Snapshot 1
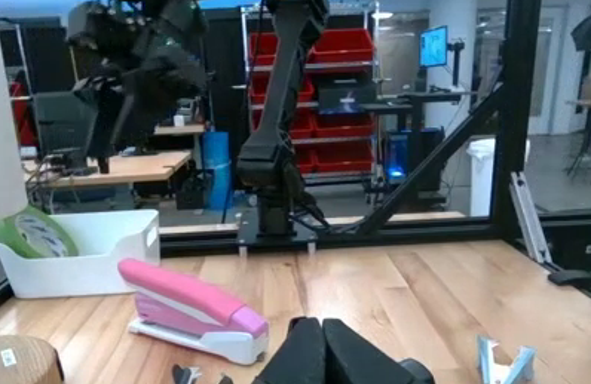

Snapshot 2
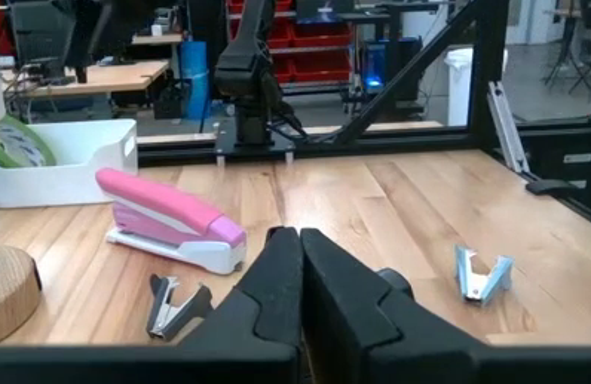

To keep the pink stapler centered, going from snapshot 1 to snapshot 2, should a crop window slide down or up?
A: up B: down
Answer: A
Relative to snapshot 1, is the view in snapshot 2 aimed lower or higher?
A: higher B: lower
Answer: B
